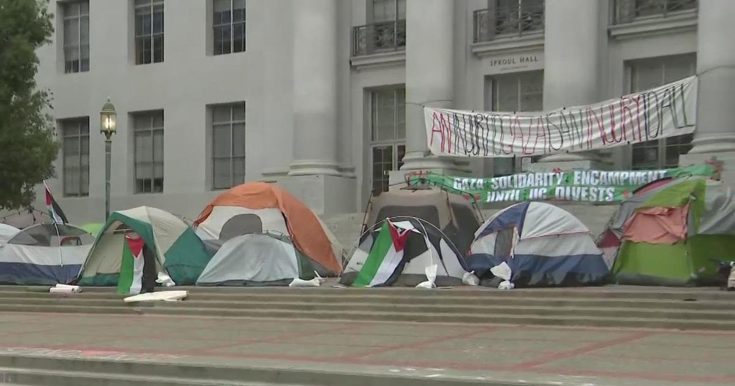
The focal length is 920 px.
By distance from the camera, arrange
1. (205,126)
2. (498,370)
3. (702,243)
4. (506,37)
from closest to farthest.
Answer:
(498,370) < (702,243) < (506,37) < (205,126)

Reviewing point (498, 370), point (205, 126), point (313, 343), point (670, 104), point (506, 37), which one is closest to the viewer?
point (498, 370)

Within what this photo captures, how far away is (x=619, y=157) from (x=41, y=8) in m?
17.5

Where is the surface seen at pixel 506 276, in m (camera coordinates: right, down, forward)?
(2.53, 1.51, 16.81)

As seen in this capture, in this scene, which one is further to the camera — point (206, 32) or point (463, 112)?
point (206, 32)

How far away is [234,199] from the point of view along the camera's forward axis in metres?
21.9

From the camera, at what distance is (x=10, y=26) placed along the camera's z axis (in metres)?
25.1

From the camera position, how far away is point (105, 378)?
36.1 ft

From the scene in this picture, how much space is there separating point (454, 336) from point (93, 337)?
5.61 metres

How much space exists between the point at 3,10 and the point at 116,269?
358 inches

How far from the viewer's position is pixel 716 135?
67.6ft

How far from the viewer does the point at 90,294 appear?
1941 cm

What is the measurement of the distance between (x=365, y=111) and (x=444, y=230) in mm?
9437

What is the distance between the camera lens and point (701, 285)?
52.4 feet

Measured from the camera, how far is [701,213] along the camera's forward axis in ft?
53.7

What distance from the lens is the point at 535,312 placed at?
1462 cm

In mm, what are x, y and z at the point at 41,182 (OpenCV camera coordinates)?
(-9976, -328, 28250)

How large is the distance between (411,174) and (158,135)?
11.1 meters

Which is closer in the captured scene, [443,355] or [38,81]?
[443,355]

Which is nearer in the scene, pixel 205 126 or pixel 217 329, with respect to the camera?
pixel 217 329

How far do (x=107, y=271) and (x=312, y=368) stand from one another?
11928 millimetres

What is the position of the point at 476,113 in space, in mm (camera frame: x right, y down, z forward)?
(2733, -2009, 23172)

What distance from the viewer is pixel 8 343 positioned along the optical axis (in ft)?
45.1
